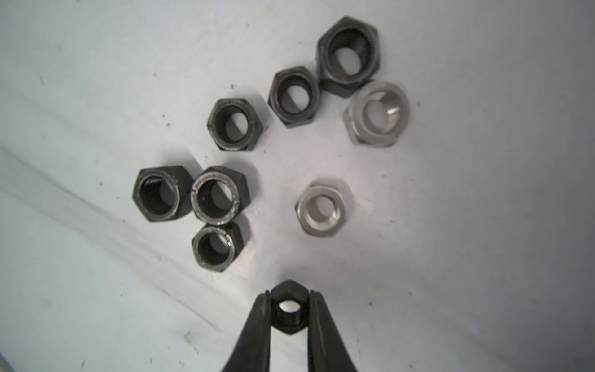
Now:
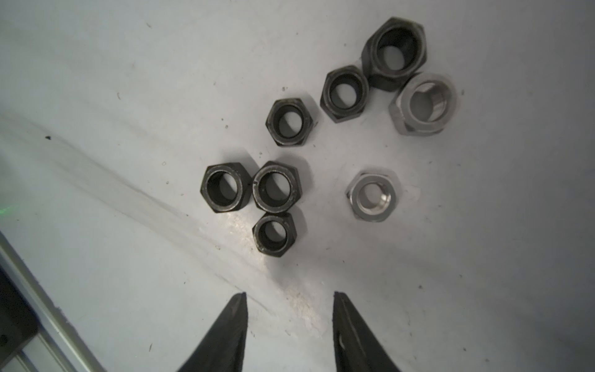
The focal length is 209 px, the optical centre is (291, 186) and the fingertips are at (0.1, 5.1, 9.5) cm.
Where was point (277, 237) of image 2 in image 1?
[222, 249]
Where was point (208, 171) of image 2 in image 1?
[141, 175]
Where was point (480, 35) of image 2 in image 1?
[439, 43]
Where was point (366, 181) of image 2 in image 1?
[315, 193]
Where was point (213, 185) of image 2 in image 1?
[151, 189]
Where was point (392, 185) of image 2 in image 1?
[341, 200]
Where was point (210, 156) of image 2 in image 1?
[149, 157]
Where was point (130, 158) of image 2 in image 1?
[53, 154]
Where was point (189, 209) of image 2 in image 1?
[126, 215]
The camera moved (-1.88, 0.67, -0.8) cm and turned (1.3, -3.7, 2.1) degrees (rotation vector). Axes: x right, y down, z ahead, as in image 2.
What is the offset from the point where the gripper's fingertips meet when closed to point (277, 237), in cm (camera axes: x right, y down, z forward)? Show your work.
Match in image 1: (222, 249)
Lens distortion: small
Corrected for the turn = (222, 249) rotated by (-1.3, 3.7, -2.1) degrees = (239, 255)
Shift in x = 239 - 277 = -38 px
Pixels from centre = 239 - 291 = -52 px
Depth = (focal length × move right - pixels from centre × move ahead) / shift = (209 × (-1.88) - (-52) × (-0.8)) / (-38) = (-392.92 - 41.6) / (-38) = -434.52 / (-38) = 11.4 cm
Right of the camera ≈ -0.8 cm
Down from the camera ≈ 2.6 cm
Offset = (right, down, depth) - fingertips = (-0.8, 2.6, 11.4) - (0.1, 5.1, 9.5) = (-0.9, -2.5, 1.9) cm
Between the fingers? no
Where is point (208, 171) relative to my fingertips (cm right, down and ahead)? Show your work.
Match in image 1: (141, 175)
Lens distortion: small
Corrected for the turn = (141, 175) rotated by (-1.3, 3.7, -2.1) degrees = (160, 185)
Shift in x = 160 - 208 = -48 px
Pixels from centre = 160 - 291 = -131 px
Depth = (focal length × move right - pixels from centre × move ahead) / shift = (209 × (-1.88) - (-131) × (-0.8)) / (-48) = (-392.92 - 104.8) / (-48) = -497.72 / (-48) = 10.4 cm
Right of the camera = (x - centre x) × depth / focal length = (208 - 291) × 10.4 / 209 = -4.1 cm
Down from the camera = (y - centre y) × depth / focal length = (171 - 186) × 10.4 / 209 = -0.7 cm
Offset = (right, down, depth) - fingertips = (-4.1, -0.7, 10.4) - (0.1, 5.1, 9.5) = (-4.2, -5.8, 0.9) cm
Between the fingers? no
